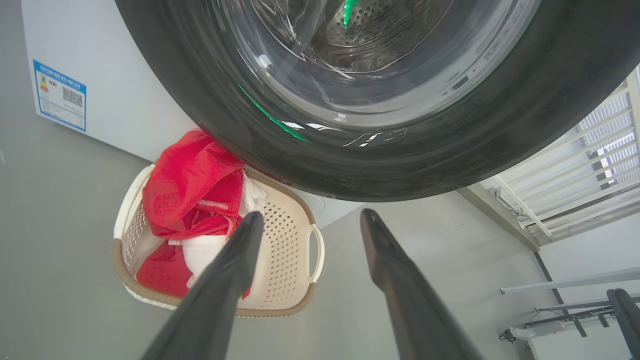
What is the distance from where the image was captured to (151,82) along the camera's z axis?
32.4 cm

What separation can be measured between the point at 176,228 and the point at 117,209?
0.422 ft

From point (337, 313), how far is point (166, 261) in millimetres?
440

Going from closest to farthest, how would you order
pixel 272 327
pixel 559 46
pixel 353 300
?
1. pixel 559 46
2. pixel 272 327
3. pixel 353 300

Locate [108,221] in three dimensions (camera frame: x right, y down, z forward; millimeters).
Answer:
(-346, 49, 382)

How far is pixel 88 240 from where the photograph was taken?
0.355 metres

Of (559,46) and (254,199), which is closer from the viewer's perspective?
(559,46)

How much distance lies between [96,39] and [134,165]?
228 mm

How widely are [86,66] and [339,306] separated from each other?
0.694m

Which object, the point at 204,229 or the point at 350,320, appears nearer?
the point at 204,229

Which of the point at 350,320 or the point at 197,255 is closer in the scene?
the point at 197,255

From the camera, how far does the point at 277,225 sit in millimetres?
556

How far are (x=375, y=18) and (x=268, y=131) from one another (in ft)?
0.700

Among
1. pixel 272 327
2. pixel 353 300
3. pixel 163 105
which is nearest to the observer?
pixel 163 105

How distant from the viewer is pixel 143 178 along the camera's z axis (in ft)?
1.165

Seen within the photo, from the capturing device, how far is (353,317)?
667 millimetres

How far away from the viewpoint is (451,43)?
0.317m

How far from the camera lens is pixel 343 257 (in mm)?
743

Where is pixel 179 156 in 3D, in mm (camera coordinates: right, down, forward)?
(-209, -52, 356)

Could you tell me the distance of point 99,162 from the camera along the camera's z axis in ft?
1.334

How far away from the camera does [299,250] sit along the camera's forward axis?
511mm

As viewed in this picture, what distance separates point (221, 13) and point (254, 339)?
0.537 meters

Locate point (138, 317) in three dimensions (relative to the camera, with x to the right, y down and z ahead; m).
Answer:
(-0.279, 0.194, 0.358)
